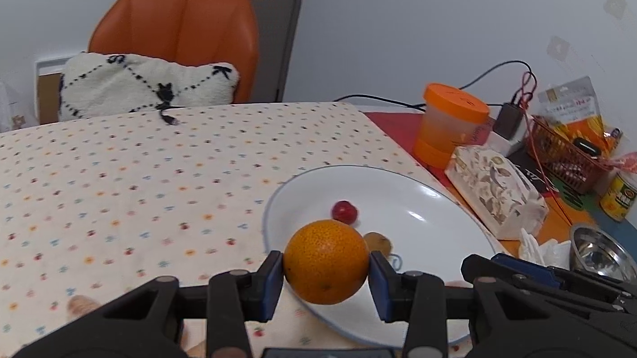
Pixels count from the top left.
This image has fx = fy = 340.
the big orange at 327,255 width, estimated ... 3.7 cm
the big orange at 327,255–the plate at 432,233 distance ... 21.3 cm
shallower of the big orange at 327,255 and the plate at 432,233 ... The big orange
